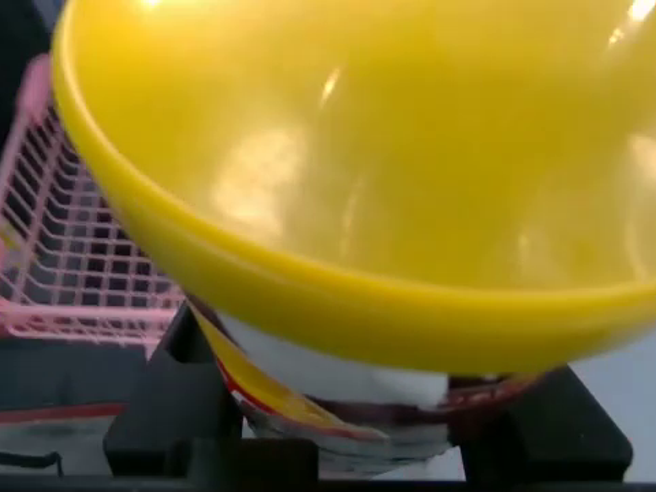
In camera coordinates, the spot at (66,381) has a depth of 88.9 centimetres.
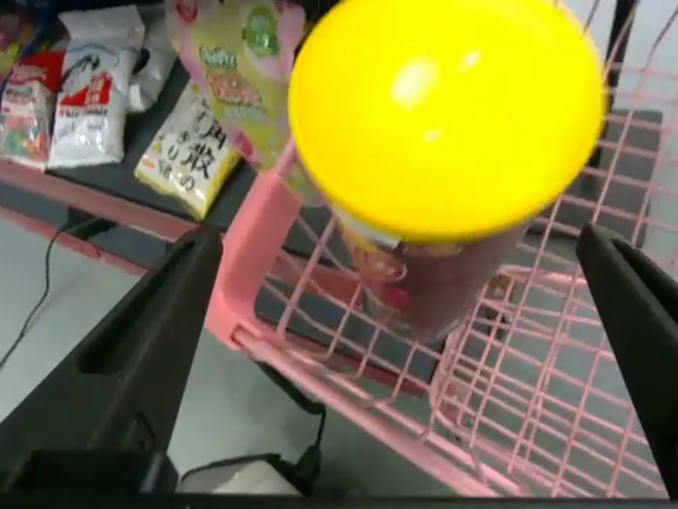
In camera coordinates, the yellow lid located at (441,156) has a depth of 9.0 centimetres.
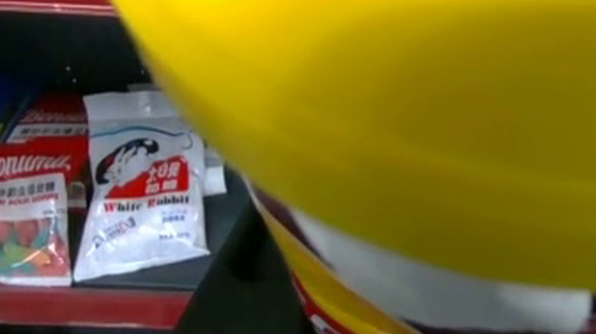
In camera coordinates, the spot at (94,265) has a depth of 65.5 centimetres.
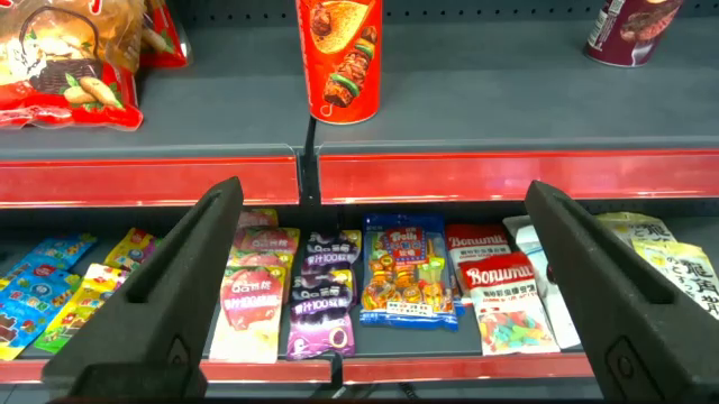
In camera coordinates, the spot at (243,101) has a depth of 35.7 centimetres.
